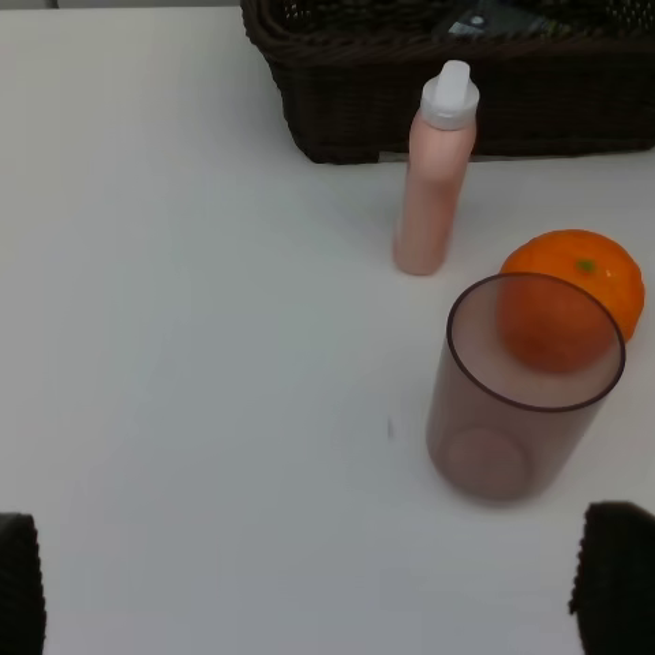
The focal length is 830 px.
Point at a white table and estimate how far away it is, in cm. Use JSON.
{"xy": [113, 340], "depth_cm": 45.9}
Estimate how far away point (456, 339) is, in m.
0.347
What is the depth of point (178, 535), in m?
0.394
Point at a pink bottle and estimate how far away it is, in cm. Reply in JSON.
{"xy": [437, 179], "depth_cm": 42.9}
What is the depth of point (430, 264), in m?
0.481
